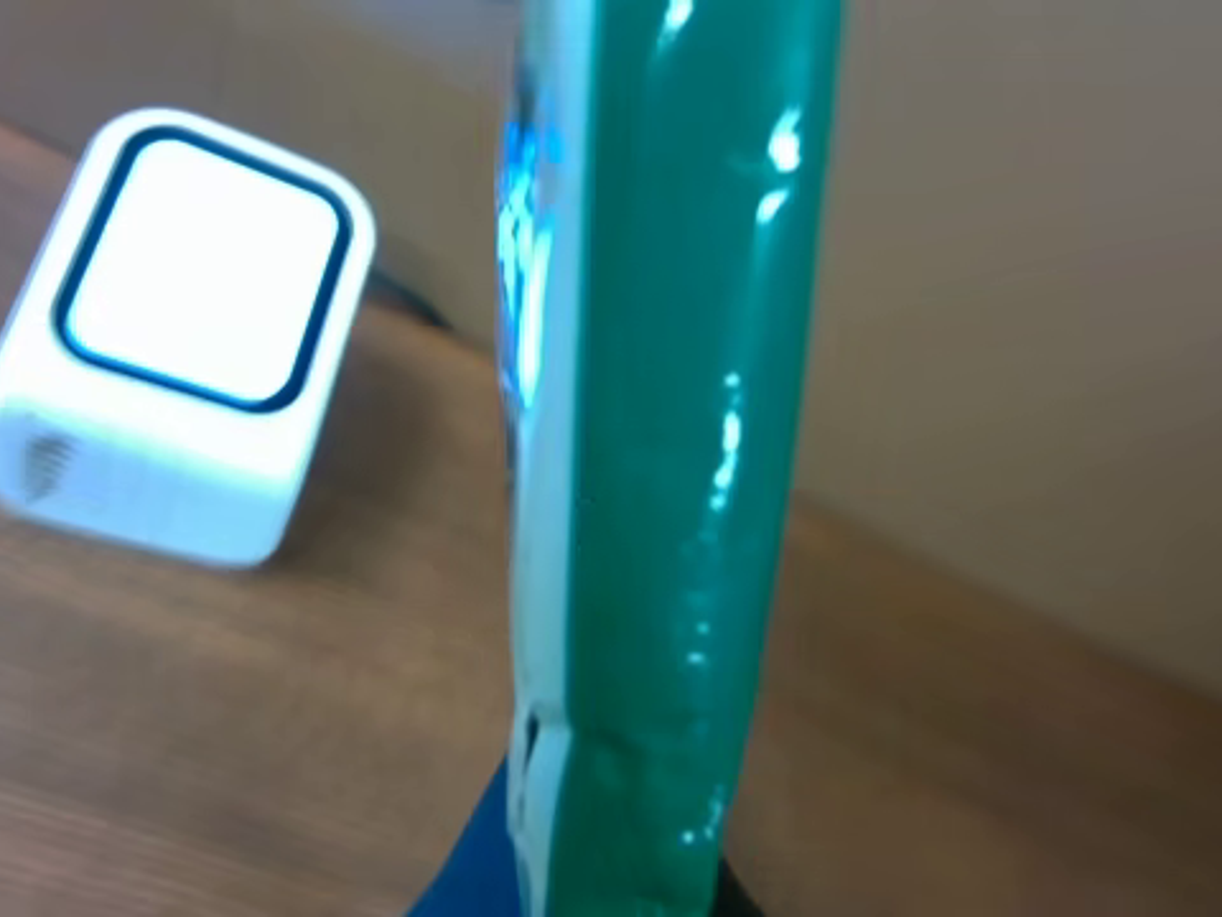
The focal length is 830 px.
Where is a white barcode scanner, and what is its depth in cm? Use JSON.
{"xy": [164, 368], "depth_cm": 24.7}
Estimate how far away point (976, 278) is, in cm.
33.3
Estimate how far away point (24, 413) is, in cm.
23.4
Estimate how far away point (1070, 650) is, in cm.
50.5
